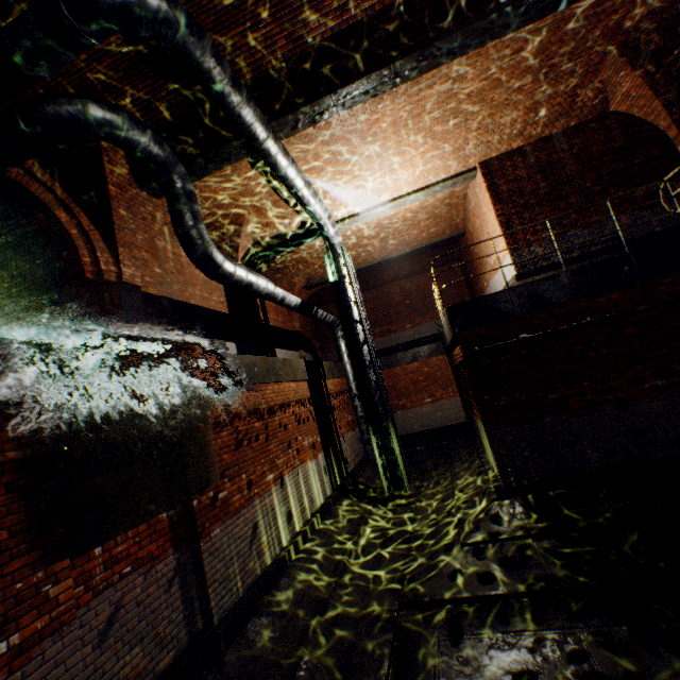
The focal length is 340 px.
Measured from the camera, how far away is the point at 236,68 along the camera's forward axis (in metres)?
6.14

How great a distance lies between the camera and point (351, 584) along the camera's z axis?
21.4 ft

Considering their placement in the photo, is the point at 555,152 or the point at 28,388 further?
the point at 555,152

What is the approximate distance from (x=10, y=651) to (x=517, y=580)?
21.3 feet

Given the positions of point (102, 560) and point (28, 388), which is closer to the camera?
point (28, 388)

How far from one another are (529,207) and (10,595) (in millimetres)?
12720

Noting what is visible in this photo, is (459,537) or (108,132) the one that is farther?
(459,537)

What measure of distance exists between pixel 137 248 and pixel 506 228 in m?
10.2

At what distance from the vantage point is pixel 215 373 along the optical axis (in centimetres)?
658

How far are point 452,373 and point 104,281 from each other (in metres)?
15.3

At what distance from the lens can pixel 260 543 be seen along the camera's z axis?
259 inches

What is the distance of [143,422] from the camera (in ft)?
16.7

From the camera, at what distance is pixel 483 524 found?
7.04 metres

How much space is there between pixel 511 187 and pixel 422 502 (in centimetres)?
982

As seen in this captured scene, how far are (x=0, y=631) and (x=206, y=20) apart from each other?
26.2 feet

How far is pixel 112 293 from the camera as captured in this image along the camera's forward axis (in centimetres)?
756

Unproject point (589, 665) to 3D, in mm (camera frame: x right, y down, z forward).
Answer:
(3046, 3981, 4156)

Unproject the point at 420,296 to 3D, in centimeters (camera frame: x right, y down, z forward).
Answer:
(487, -261, 2062)

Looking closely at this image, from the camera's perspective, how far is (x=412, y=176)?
10664mm

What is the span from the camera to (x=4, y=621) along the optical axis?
2967mm

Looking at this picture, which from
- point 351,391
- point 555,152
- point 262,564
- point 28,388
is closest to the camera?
point 28,388

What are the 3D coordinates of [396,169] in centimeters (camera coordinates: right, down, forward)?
(172, -515, 1027)

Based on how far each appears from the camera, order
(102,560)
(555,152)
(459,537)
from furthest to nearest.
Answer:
1. (555,152)
2. (459,537)
3. (102,560)
